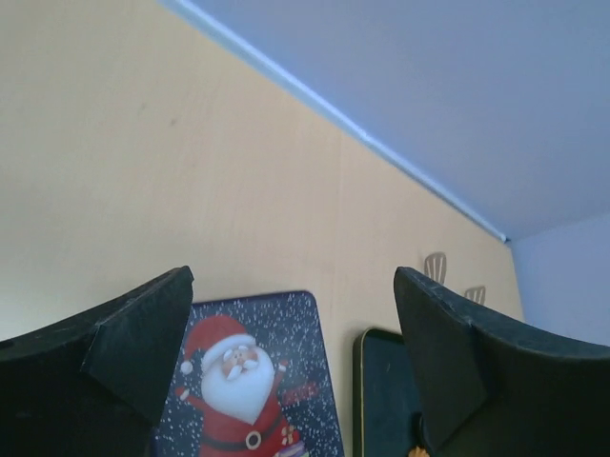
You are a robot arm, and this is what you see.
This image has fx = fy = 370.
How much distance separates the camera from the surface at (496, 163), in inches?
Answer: The depth is 28.0 inches.
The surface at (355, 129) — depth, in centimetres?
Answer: 65.4 centimetres from the camera.
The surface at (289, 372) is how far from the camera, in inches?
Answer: It's 12.9 inches away.
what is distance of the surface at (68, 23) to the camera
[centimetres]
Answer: About 37.3 centimetres.
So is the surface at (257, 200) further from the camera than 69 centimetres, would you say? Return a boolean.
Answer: False
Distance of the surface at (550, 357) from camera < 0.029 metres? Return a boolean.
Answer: False
